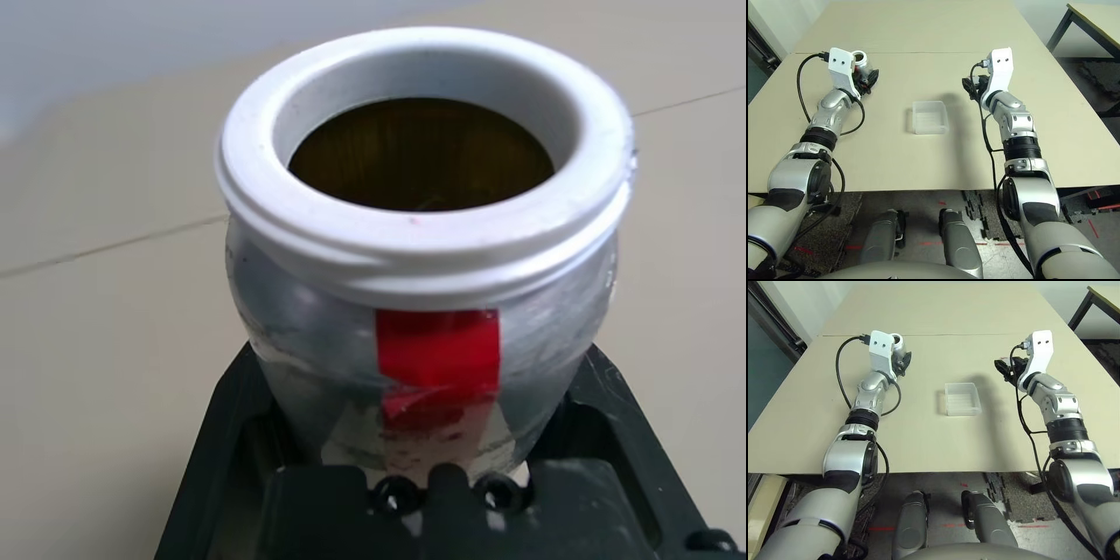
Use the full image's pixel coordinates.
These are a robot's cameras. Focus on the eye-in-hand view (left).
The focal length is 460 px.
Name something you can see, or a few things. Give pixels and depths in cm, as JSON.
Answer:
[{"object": "bottle", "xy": [427, 250], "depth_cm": 5.1}]

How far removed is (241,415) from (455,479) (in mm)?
39

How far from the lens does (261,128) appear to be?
0.212 feet

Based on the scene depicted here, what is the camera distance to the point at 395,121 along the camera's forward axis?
8.4 cm

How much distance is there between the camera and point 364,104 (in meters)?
0.08

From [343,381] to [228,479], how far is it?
27 mm

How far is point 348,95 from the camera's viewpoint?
79mm

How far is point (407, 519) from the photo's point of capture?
5.6cm

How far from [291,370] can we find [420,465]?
0.088 ft

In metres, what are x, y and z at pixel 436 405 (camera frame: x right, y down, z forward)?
(0.008, 0.017, 0.061)

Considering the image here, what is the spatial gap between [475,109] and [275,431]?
0.07m

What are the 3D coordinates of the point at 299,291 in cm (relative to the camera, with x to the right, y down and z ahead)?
(-0.9, 0.1, 5.9)

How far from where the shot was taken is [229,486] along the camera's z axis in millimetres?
71

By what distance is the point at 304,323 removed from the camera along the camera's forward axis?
0.06 metres

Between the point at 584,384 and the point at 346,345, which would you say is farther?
the point at 584,384

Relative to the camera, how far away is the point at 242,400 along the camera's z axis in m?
0.08
